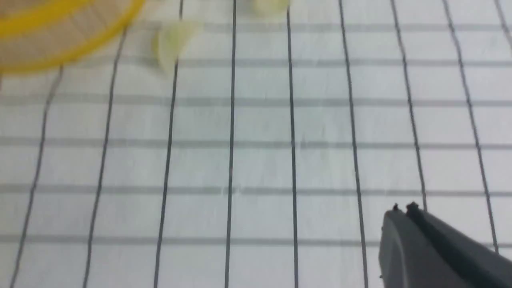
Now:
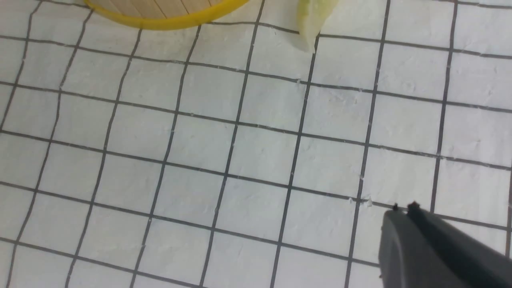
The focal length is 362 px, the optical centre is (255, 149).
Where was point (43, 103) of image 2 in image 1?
out of view
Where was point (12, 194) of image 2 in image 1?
out of view
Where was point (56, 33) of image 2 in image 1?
out of view
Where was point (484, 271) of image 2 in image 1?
on the gripper
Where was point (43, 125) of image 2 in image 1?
out of view
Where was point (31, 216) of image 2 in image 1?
out of view
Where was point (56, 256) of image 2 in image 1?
out of view
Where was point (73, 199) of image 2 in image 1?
out of view
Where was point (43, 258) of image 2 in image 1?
out of view
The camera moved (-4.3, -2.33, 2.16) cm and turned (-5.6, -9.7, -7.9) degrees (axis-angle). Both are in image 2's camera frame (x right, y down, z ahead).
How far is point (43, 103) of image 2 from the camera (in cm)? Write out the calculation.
Same point in image 1: out of view, so can't triangulate
Estimated depth ≈ 30.3 cm
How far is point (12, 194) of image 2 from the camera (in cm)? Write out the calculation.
Same point in image 1: out of view, so can't triangulate
Estimated depth ≈ 29.1 cm
